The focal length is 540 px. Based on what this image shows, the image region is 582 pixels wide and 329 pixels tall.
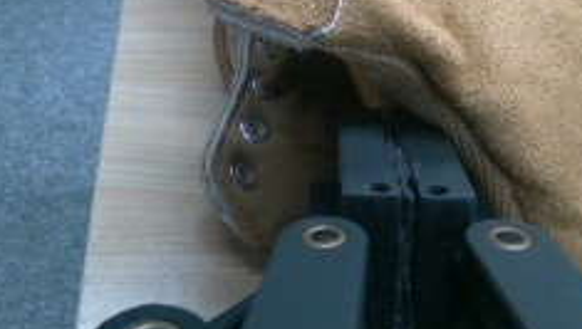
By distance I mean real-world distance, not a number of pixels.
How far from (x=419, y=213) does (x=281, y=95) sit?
0.168 feet

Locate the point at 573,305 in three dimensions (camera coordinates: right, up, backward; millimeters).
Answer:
(33, -16, -59)

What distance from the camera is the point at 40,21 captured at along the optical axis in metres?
1.076

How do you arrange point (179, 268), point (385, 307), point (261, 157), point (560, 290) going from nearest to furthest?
point (560, 290), point (385, 307), point (261, 157), point (179, 268)

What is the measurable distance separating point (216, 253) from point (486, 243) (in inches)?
3.79

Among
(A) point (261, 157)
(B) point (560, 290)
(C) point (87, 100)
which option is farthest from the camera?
(C) point (87, 100)

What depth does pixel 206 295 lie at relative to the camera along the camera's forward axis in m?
0.146

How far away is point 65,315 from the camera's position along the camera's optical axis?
75.3cm

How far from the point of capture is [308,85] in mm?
118

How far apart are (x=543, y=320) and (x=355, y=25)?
50 mm

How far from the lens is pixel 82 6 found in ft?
3.675

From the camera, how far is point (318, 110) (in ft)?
0.395

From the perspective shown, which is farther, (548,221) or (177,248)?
(177,248)

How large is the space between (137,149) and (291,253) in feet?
0.365

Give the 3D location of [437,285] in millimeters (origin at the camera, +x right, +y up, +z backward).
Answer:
(23, -19, -81)

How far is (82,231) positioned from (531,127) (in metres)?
0.827

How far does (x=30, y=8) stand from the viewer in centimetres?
108.8

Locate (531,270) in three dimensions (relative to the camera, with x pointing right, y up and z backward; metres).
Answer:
(0.031, -0.014, -0.065)

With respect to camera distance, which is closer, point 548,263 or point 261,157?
point 548,263

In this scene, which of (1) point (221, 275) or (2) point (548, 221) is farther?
(1) point (221, 275)

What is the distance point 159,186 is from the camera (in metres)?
0.165

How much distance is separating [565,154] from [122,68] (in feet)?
0.493

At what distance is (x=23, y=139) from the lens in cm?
91.0
